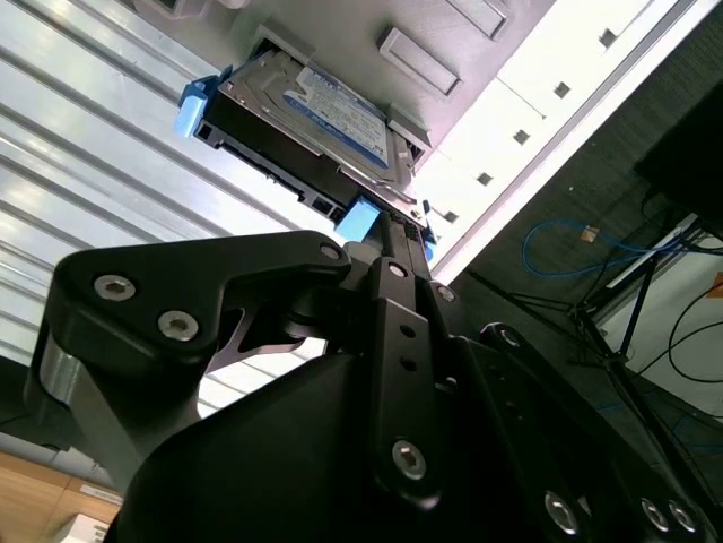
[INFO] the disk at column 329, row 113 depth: 221 millimetres
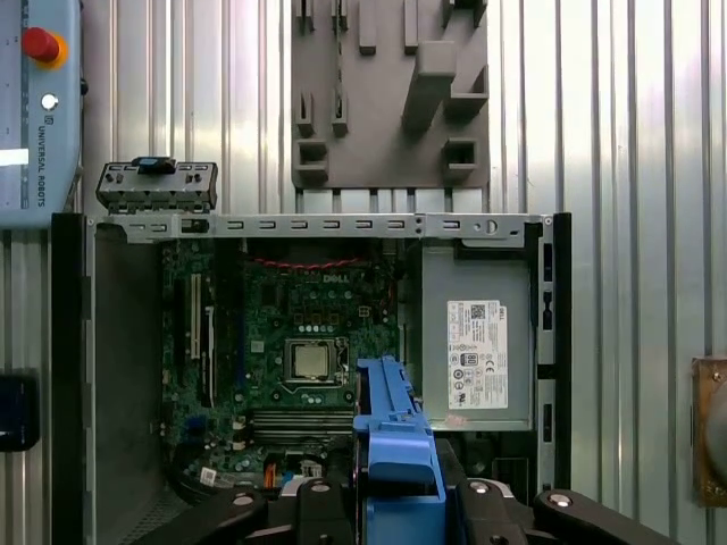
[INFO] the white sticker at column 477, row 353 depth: 320 millimetres
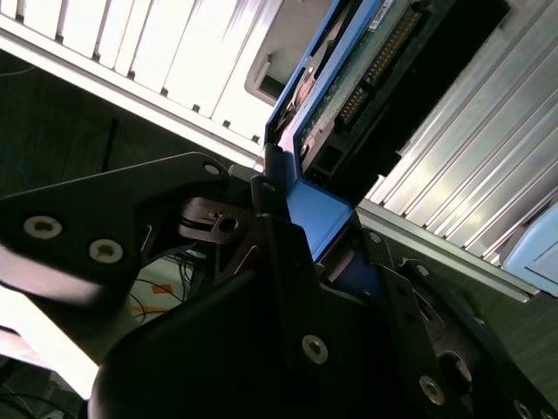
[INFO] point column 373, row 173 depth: 130 millimetres
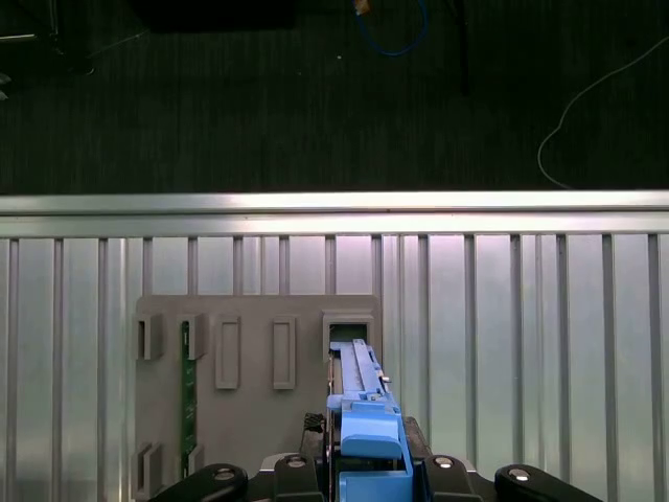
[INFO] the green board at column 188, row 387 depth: 330 millimetres
